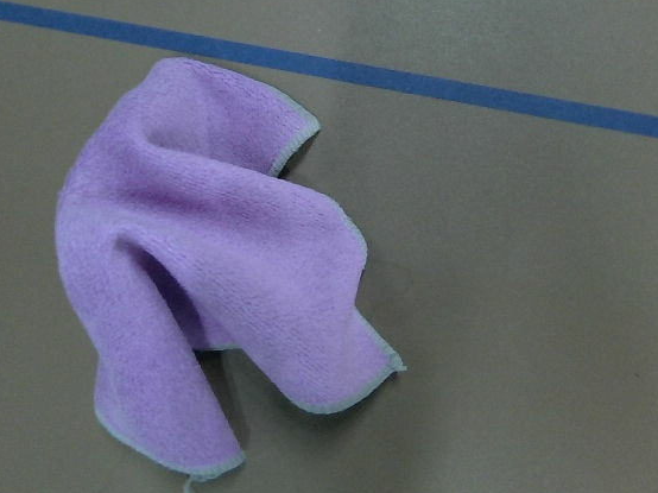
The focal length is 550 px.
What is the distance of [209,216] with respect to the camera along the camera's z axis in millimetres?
250

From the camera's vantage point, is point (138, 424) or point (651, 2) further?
point (651, 2)

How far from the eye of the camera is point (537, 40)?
26.6 centimetres

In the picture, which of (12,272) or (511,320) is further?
(12,272)

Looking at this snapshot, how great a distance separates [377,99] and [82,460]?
0.235 metres

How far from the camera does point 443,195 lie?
26.8 centimetres

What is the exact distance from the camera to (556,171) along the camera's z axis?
0.262 m

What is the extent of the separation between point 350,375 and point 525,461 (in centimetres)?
9.7

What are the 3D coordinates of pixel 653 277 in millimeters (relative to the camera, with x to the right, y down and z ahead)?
(153, 15, 256)

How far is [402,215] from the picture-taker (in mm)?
270

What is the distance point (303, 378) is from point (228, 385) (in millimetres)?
64

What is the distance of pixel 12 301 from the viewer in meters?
0.286

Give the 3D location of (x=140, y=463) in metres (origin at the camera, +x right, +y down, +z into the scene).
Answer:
(-0.095, 0.109, 0.278)

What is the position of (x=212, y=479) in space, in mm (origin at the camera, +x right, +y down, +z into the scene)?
(-58, 116, 274)

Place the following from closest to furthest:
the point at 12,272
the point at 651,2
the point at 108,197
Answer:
the point at 108,197, the point at 651,2, the point at 12,272

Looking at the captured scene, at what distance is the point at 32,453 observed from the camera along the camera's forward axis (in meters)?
0.282

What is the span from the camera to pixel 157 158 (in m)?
0.230

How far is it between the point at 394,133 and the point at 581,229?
0.101 m

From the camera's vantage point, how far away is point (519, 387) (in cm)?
26.0

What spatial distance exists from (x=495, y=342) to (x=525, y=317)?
0.018 meters

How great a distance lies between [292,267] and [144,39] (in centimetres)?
14.5

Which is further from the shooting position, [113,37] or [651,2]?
[113,37]

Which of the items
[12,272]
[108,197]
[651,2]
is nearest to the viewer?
[108,197]
